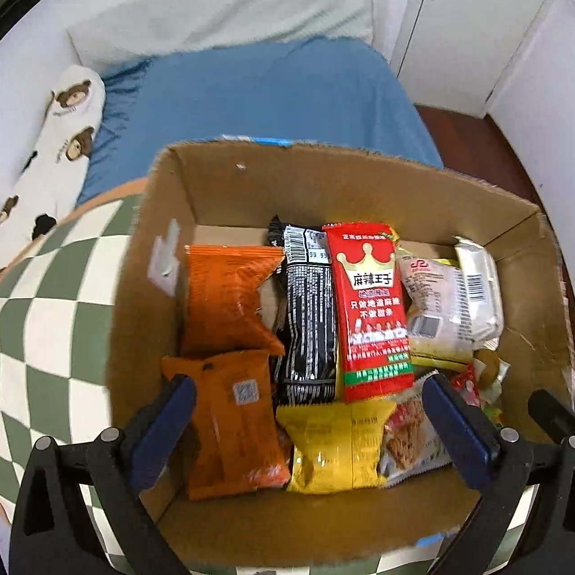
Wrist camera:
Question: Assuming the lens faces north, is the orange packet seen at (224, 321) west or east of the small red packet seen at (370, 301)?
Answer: West.

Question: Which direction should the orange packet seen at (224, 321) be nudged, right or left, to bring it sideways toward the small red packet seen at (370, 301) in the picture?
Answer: Right.

